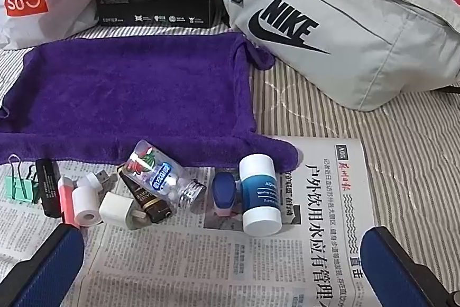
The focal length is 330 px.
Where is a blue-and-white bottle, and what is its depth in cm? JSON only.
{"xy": [261, 195], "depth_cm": 29.1}
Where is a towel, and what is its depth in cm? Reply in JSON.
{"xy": [121, 102], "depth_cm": 41.5}
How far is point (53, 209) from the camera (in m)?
0.30
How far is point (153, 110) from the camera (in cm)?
40.6
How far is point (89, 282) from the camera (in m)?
0.25
